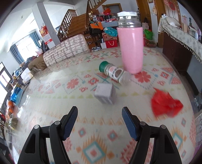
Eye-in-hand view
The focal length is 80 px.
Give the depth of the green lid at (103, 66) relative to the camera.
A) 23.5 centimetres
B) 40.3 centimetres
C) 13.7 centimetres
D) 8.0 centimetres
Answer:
A)
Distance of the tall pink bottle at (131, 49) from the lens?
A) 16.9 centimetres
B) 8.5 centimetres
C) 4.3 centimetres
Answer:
A)
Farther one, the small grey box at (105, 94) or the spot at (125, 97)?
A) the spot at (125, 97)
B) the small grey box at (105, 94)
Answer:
A)
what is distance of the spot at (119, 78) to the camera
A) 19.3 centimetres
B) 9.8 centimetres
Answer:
A)
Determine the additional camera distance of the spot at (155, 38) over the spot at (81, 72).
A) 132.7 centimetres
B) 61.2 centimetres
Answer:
A)
